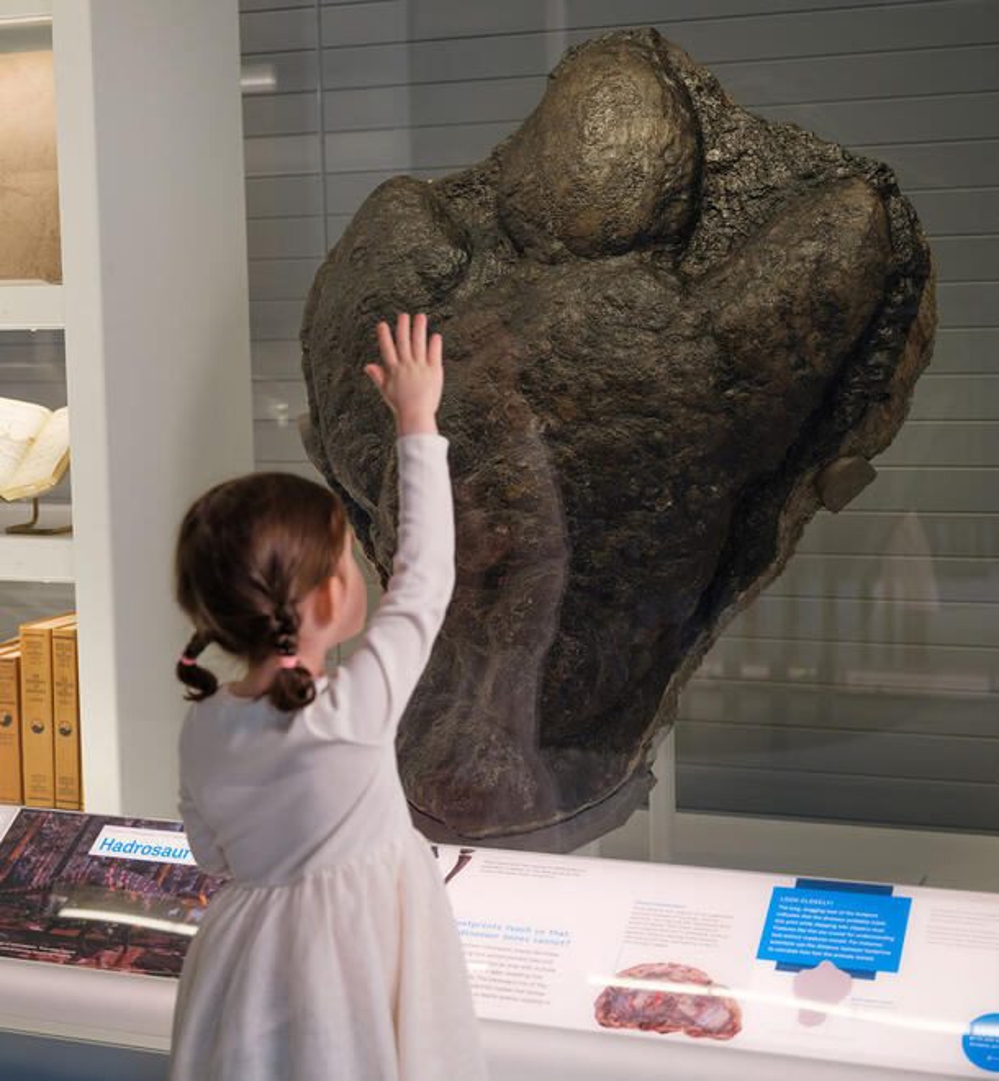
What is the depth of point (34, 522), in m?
2.12
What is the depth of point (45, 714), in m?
2.15
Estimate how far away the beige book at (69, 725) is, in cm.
212.5
